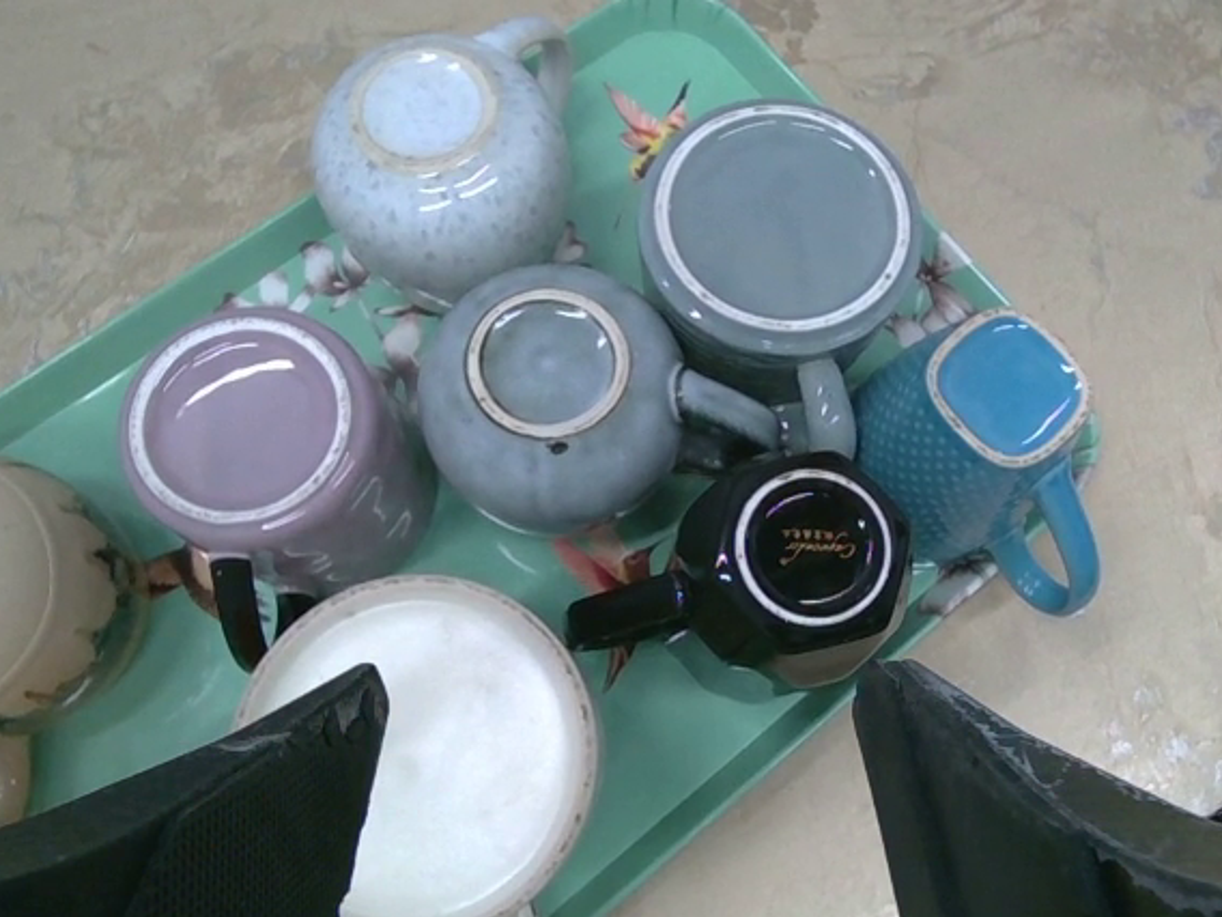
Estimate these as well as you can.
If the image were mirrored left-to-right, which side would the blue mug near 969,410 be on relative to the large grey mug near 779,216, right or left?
left
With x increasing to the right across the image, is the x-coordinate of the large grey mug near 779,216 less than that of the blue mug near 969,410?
yes
